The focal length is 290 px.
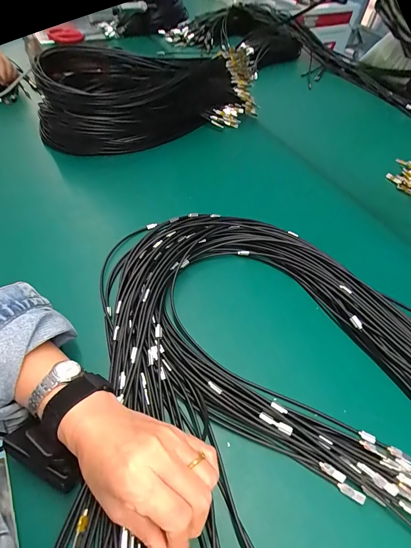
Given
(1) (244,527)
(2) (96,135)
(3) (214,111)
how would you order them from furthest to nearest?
(3) (214,111) > (2) (96,135) > (1) (244,527)

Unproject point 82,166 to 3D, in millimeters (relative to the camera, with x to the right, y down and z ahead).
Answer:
(-270, -236, 642)

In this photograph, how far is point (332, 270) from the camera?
410 mm

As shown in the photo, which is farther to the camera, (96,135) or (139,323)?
(96,135)

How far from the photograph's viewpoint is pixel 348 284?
39.8cm

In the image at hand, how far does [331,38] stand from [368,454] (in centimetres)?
220.0

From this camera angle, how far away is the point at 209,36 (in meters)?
1.048

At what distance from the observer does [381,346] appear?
1.147 feet

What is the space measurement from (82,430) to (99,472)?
0.041 m

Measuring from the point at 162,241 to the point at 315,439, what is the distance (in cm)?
29.7

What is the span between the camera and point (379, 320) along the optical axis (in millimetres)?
367

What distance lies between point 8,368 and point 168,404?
155 millimetres

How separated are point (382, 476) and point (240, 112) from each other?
2.381 ft

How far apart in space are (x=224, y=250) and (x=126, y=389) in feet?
0.780

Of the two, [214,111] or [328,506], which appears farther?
[214,111]

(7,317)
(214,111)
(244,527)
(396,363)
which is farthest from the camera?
(214,111)

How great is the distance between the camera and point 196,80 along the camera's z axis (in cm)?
63.4

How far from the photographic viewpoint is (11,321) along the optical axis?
0.281 m

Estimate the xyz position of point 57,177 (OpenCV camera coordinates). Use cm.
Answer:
(-36.6, -23.9, 72.2)

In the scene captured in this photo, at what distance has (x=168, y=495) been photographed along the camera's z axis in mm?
185

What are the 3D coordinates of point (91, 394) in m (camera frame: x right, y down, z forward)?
(-0.101, 0.107, 0.258)

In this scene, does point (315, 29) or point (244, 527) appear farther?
point (315, 29)

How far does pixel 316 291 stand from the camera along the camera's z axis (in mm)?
418
